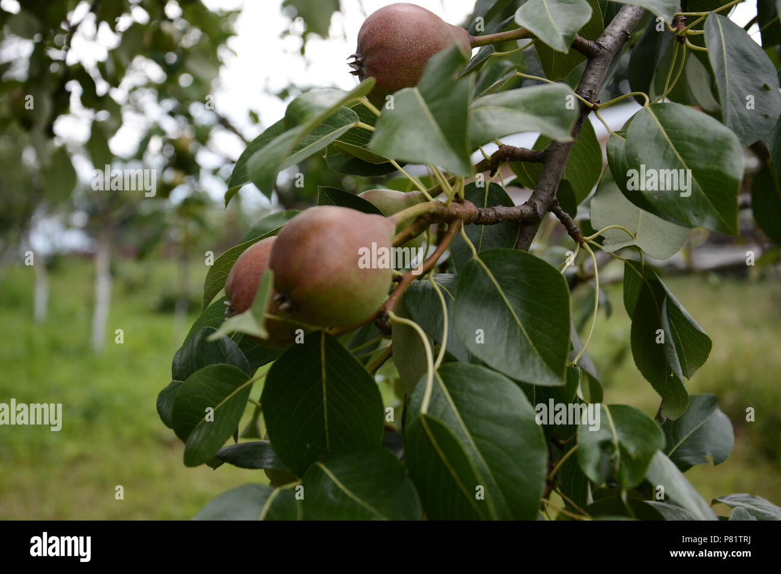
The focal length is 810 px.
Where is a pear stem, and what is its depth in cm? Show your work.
Position in the image: (500, 36)
Edge pixels: (469, 42), (531, 33)
Apparent size = √((531 - 469)² + (42 - 33)²) = 63 px
Real size ≈ 3.2 cm
Distance from the camera = focal length × real size / apparent size = 810 × 3.2 / 63 = 41.1 cm
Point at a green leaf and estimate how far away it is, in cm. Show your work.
Position in the image: (475, 446)
Edge pixels: (439, 369), (506, 518)
Apparent size = √((506 - 439)² + (518 - 369)²) = 163 px
Real size ≈ 6.2 cm
Distance from the camera = focal length × real size / apparent size = 810 × 6.2 / 163 = 30.8 cm
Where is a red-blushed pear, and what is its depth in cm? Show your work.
Position in the image: (333, 265)
Edge pixels: (309, 322), (354, 210)
Apparent size = √((354 - 309)² + (322 - 210)²) = 121 px
Real size ≈ 4.7 cm
Distance from the camera = focal length × real size / apparent size = 810 × 4.7 / 121 = 31.5 cm
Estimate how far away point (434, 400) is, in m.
0.327
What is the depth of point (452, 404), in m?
0.324
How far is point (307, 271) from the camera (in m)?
0.310
